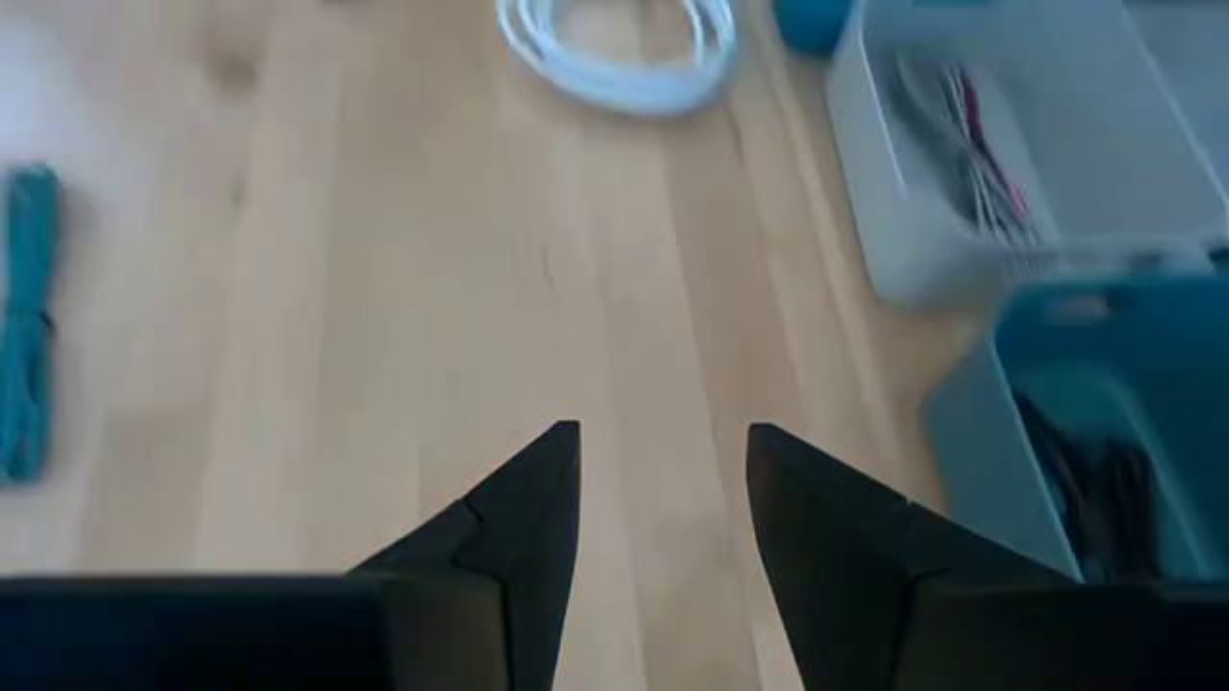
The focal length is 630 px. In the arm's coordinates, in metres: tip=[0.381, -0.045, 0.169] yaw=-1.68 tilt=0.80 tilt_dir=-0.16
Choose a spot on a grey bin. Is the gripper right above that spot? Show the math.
Grey bin: pixel (1018, 142)
Where the gripper would land: (612, 560)
Gap right in the picture ≈ 0.257 m
Gap up in the picture ≈ 0.255 m
Picture right, in the arm's axes = (cos(yaw), sin(yaw)) = (cos(-1.68), sin(-1.68)) = (-0.109, -0.994)
Picture up, in the arm's axes = (-sin(yaw), cos(yaw)) = (0.994, -0.109)
Move = gap right · picture right + gap up · picture up = 0.257 · (-0.109, -0.994) + 0.255 · (0.994, -0.109) = (0.225, -0.283) m
New position = tip + move = (0.381, -0.045) + (0.225, -0.283) = (0.606, -0.328) m
Length of the move = √(0.225² + (-0.283)²) = 0.362 m
Lined up (within 0.02 m)? 0.362 ≥ 0.02, so no
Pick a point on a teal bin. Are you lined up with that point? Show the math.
Teal bin: pixel (1095, 423)
Where the gripper would land: (612, 560)
Gap right in the picture ≈ 0.243 m
Gap up in the picture ≈ 0.068 m
Picture right, in the arm's axes = (cos(yaw), sin(yaw)) = (cos(-1.68), sin(-1.68)) = (-0.109, -0.994)
Picture up, in the arm's axes = (-sin(yaw), cos(yaw)) = (0.994, -0.109)
Move = gap right · picture right + gap up · picture up = 0.243 · (-0.109, -0.994) + 0.068 · (0.994, -0.109) = (0.041, -0.249) m
New position = tip + move = (0.381, -0.045) + (0.041, -0.249) = (0.422, -0.294) m
Length of the move = √(0.041² + (-0.249)²) = 0.252 m
Lined up (within 0.02 m)? 0.252 ≥ 0.02, so no
